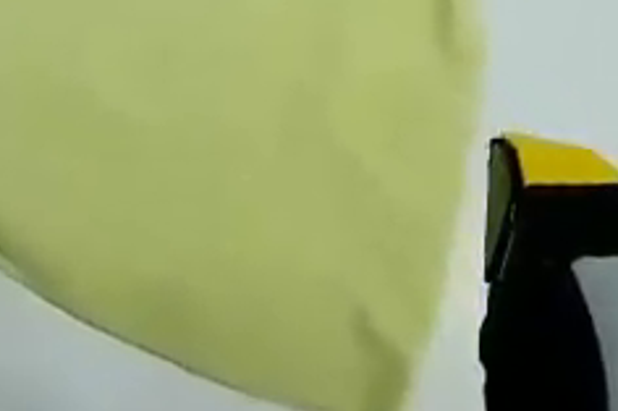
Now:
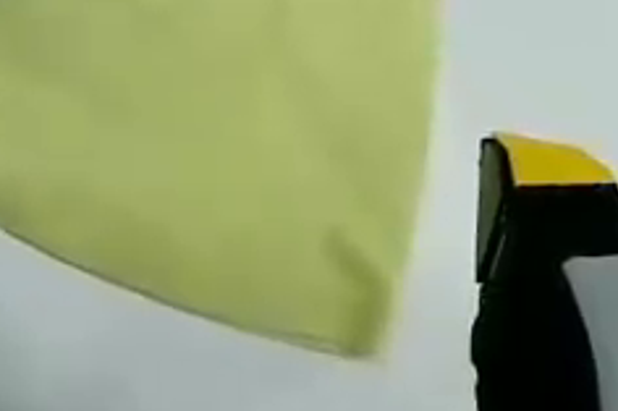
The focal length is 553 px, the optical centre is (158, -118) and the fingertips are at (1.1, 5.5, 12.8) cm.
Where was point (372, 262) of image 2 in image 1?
[394, 337]
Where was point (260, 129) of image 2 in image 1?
[294, 209]
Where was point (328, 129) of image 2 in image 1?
[358, 211]
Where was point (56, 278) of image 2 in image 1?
[83, 341]
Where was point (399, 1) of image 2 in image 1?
[437, 88]
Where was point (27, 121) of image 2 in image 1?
[65, 190]
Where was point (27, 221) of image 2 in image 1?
[58, 285]
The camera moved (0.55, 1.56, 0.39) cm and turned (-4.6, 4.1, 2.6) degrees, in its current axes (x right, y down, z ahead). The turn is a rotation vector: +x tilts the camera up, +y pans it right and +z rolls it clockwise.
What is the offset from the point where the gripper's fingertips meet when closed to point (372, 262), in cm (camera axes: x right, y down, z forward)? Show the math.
Match in image 1: (394, 337)
Lens distortion: too large to triangulate
Estimated depth: about 13.5 cm
Right of the camera: about 6.8 cm
Down from the camera: about 12.0 cm
From the fingertips = (right, down, depth) - fingertips = (6.8, 12.0, 13.5) - (1.1, 5.5, 12.8) = (5.7, 6.5, 0.7) cm
Between the fingers? no
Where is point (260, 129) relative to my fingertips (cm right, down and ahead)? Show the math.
Match in image 1: (294, 209)
Lens distortion: too large to triangulate
Estimated depth: about 18.0 cm
Right of the camera: about 3.6 cm
Down from the camera: about 8.8 cm
From the fingertips = (right, down, depth) - fingertips = (3.6, 8.8, 18.0) - (1.1, 5.5, 12.8) = (2.5, 3.3, 5.2) cm
Between the fingers? no
